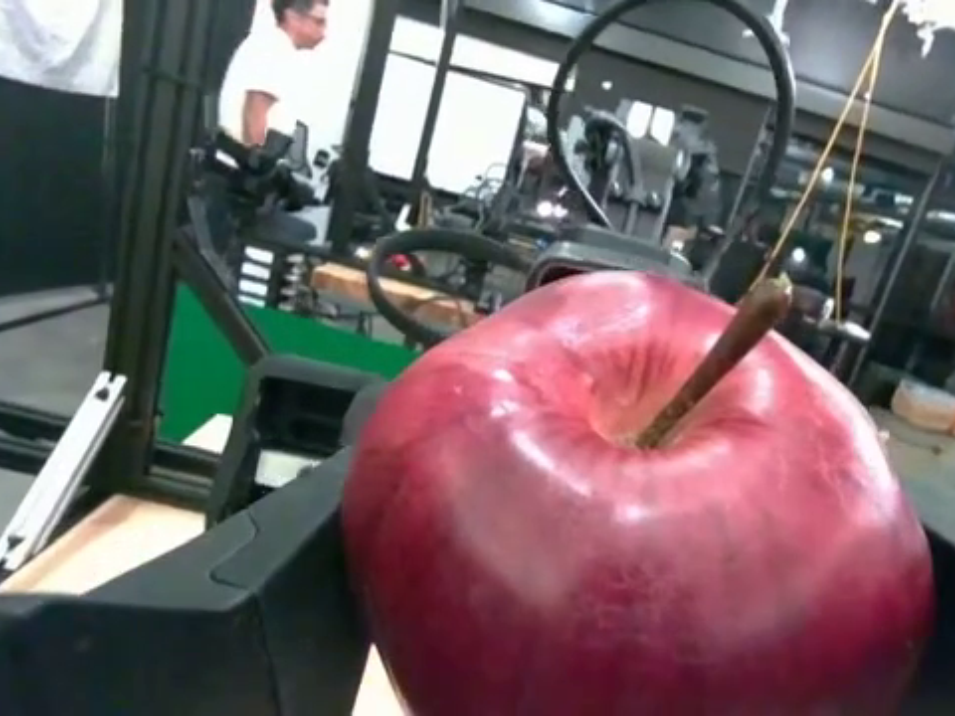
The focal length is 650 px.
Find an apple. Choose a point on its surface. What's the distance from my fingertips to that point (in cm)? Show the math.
Where the fingertips would meet: at (611, 463), depth: about 10.9 cm
Apple: at (597, 575), depth: about 5.5 cm
Ahead = object depth - fingertip depth = 5.5 - 10.9 = -5.4 cm
Right of the fingertips: about -0.6 cm
Down from the fingertips: about 0.0 cm
Total distance = sqrt(ahead^2 + right^2 + down^2) = sqrt((-5.4)^2 + (-0.6)^2 + 0.0^2) = 5.4 cm
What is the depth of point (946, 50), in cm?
425.1
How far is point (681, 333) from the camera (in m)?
0.079
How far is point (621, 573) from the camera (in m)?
0.055
